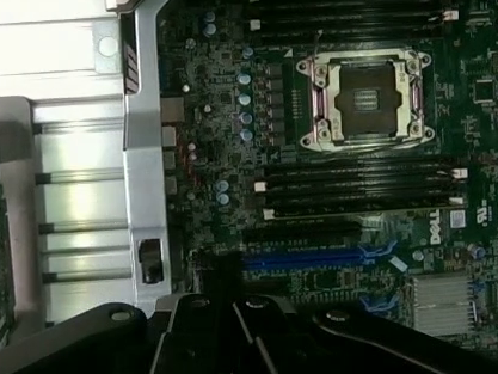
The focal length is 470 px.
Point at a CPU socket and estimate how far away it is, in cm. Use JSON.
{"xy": [366, 91], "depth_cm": 34.8}
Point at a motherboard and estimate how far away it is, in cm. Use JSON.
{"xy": [357, 127], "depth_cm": 34.8}
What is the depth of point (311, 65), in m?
0.347
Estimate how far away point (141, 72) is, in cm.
21.5
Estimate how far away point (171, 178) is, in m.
0.334
